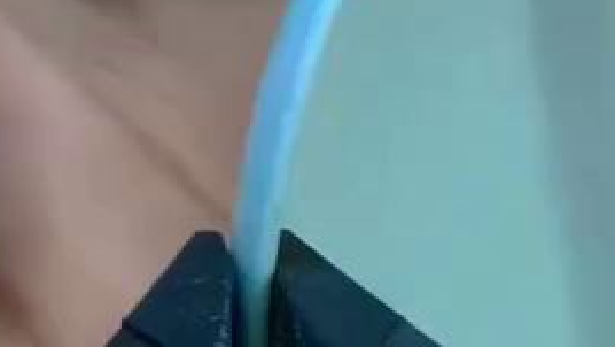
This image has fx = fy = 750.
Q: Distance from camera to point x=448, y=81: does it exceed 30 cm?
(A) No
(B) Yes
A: A
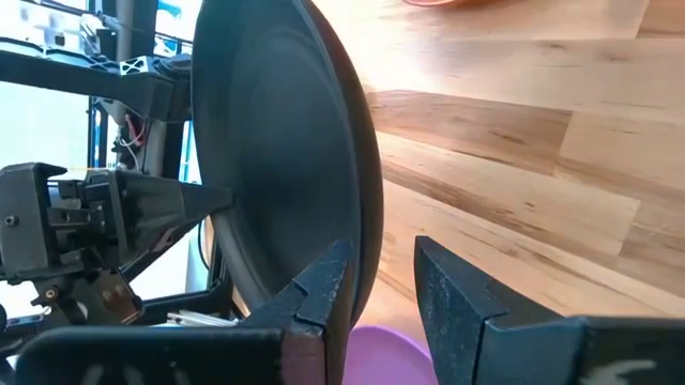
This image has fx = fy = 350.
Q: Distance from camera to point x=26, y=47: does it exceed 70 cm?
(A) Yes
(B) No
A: B
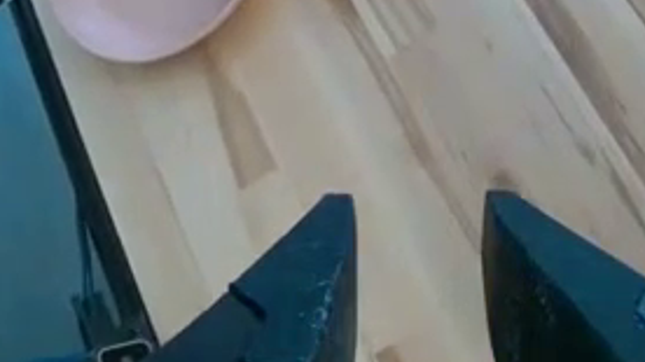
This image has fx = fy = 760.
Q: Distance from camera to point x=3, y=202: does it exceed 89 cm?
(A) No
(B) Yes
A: B
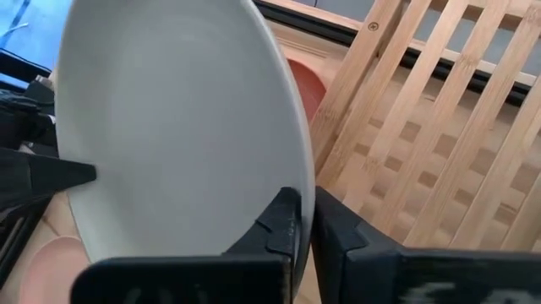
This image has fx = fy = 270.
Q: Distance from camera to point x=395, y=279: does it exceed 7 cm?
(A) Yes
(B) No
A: B
